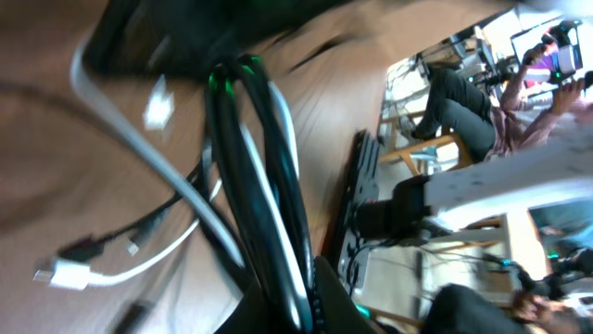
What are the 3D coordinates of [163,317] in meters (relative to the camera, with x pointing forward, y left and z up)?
(0.281, 0.127, -0.141)

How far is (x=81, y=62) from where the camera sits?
0.278m

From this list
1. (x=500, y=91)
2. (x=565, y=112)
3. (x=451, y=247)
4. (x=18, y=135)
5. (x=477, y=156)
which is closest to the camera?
(x=18, y=135)

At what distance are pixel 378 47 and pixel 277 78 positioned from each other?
462 millimetres

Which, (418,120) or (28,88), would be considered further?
(418,120)

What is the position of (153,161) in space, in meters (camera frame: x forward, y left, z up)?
(0.307, 0.149, 0.006)

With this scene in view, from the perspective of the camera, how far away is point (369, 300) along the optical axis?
72.55 inches

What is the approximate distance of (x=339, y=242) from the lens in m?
0.466

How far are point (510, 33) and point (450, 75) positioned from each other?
893mm

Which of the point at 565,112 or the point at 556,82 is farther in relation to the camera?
the point at 556,82

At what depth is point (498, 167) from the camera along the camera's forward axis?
0.325 m

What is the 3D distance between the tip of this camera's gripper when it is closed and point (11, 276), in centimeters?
24.3

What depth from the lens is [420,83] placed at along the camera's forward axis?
2881mm

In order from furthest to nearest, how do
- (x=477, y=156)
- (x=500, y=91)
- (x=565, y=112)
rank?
(x=500, y=91), (x=477, y=156), (x=565, y=112)

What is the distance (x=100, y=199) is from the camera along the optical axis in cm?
26.5

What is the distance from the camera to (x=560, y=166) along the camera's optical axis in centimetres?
27.9

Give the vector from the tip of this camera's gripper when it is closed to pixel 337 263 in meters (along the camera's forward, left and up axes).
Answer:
(0.350, -0.059, -0.109)

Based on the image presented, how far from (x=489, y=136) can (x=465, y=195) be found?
1.652 m

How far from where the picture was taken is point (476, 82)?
2.028 meters

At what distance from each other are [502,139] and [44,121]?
6.738 feet

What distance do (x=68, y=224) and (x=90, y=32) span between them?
18.4cm

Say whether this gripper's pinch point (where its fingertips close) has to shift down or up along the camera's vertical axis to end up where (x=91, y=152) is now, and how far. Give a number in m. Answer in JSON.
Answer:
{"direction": "up", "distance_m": 0.047}

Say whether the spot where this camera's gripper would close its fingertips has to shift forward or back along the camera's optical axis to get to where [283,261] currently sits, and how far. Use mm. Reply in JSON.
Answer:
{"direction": "back", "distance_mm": 30}

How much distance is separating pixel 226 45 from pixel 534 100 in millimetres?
2307

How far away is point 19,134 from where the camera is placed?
0.235 metres

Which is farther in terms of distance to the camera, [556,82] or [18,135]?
[556,82]

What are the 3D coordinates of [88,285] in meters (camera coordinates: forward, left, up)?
(0.245, 0.173, -0.097)
